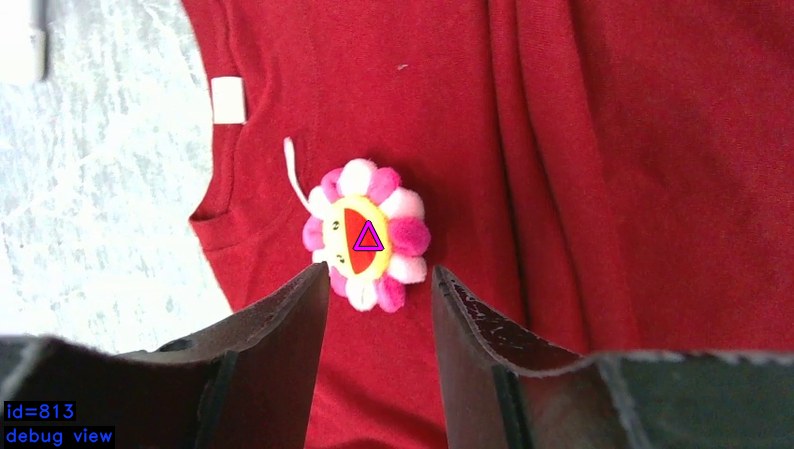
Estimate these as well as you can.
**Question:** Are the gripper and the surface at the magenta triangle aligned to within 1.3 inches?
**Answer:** yes

